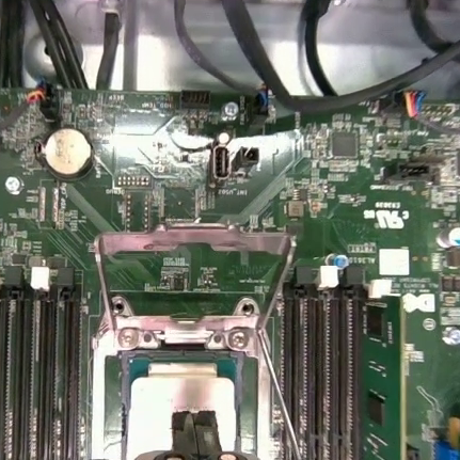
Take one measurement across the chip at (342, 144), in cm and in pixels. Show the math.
Physical span ≈ 1.2 cm
Edge pixels: (331, 144), (358, 144)
Span in the image = 358 - 331 = 27 px
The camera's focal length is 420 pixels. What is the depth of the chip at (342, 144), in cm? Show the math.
Depth = focal length * physical span / span in the image = 420 * 1.2 / 27 = 18.7 cm
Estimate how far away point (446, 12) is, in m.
0.212
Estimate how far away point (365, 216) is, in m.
0.190
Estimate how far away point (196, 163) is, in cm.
18.9
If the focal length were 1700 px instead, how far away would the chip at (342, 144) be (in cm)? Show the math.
Depth = focal length * physical span / span in the image = 1700 * 1.2 / 27 = 75.6 cm
